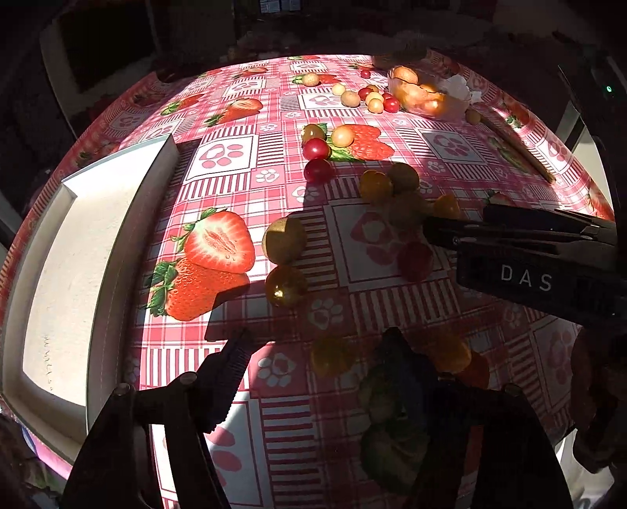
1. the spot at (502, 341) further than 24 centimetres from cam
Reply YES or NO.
NO
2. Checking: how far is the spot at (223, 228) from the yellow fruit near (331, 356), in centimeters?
11.3 centimetres
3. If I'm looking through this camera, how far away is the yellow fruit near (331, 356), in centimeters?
10.5 centimetres
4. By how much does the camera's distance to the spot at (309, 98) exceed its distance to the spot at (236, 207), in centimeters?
10.6 centimetres
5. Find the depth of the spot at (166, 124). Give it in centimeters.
27.4 centimetres
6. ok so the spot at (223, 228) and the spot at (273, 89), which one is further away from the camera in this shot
the spot at (273, 89)
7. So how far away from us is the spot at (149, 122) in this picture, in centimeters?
29.5 centimetres
